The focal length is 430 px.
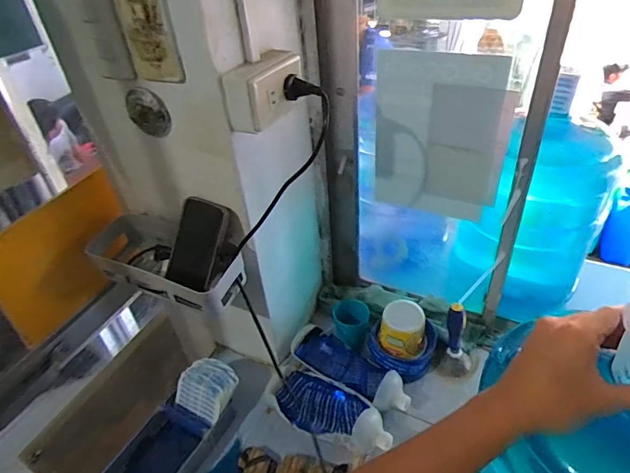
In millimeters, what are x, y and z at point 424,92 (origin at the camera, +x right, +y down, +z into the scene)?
(174, -228, 685)

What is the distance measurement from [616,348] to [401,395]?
45.0 cm

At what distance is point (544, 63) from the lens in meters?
0.583

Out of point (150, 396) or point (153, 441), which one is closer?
point (153, 441)

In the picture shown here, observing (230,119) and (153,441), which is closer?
(230,119)

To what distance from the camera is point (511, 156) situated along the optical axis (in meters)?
0.681

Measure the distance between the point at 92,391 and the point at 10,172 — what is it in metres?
0.446

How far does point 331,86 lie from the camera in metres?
0.738

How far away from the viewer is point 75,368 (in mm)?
802

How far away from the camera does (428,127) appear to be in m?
0.719

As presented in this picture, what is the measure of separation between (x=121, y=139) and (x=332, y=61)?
0.359 meters

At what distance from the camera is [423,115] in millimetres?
710

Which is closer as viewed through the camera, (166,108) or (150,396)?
(166,108)

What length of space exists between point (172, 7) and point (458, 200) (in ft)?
1.769

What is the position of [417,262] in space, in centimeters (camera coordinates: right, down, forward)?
(21.0, 5.3, 87.8)

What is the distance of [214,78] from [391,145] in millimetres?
348

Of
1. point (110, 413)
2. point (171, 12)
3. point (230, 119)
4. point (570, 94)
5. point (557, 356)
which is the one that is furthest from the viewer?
point (110, 413)

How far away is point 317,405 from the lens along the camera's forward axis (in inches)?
30.78

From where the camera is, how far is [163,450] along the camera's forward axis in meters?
0.738

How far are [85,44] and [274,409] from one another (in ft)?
2.173

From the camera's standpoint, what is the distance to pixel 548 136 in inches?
28.04

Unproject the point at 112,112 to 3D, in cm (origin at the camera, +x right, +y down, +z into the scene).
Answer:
(-29.2, -17.8, 62.0)

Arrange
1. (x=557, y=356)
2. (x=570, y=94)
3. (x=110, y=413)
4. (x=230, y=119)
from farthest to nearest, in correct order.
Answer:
1. (x=110, y=413)
2. (x=570, y=94)
3. (x=230, y=119)
4. (x=557, y=356)
